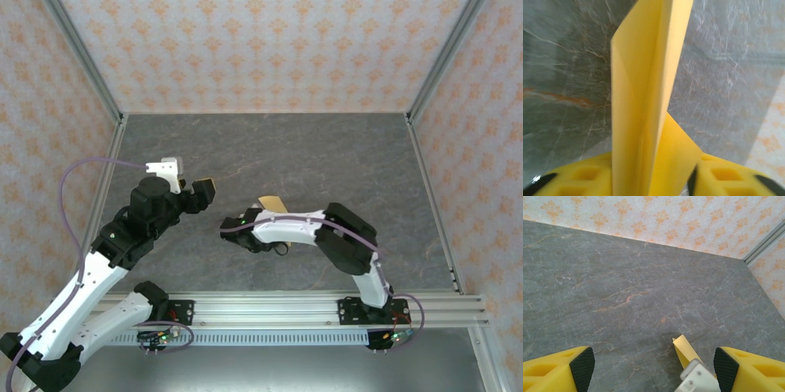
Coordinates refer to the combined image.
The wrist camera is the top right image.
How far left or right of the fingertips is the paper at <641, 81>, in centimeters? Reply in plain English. About 0.8 centimetres left.
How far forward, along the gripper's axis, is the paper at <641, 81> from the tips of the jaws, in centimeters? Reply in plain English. Still 1.2 centimetres.
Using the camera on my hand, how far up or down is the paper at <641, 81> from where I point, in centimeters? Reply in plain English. 4.2 centimetres up in the tool frame.
